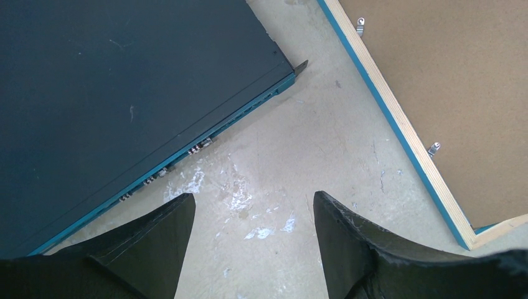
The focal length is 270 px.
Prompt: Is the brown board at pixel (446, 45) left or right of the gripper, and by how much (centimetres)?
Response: Right: 23.2 centimetres

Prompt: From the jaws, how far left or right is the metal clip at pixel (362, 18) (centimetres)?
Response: Right: 12.6 centimetres

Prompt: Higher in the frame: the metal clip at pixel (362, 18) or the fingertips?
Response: The metal clip at pixel (362, 18)

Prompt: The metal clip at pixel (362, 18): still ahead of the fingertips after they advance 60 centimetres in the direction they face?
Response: No

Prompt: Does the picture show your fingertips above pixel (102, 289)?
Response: Yes

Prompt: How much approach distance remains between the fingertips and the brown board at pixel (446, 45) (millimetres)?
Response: 242 millimetres

